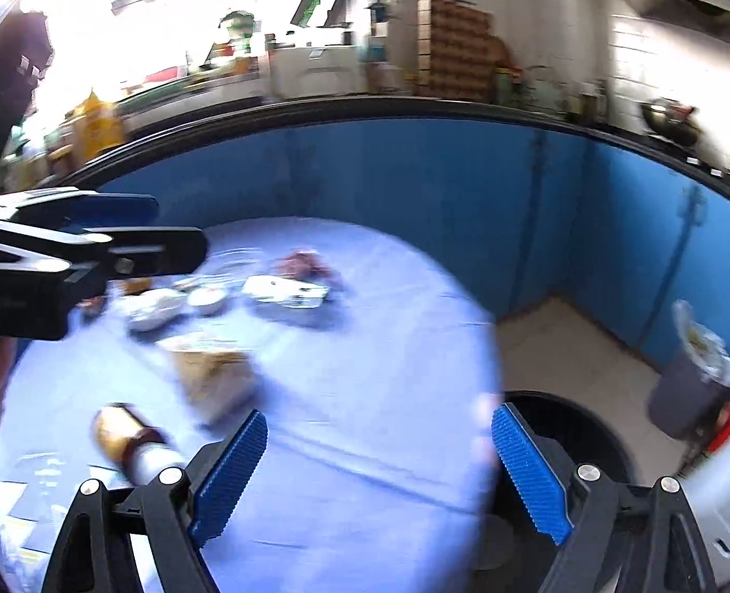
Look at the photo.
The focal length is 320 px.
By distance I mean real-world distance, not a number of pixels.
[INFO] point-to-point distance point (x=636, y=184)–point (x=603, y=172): 0.14m
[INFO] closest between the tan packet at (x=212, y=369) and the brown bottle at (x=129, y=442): The brown bottle
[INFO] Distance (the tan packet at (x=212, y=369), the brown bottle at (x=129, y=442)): 0.08m
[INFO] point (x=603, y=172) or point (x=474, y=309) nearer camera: Point (x=474, y=309)
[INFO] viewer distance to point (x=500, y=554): 0.28m
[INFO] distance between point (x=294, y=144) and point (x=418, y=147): 0.28m
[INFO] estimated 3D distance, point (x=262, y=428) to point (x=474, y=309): 0.23m
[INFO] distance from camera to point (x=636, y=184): 0.77m
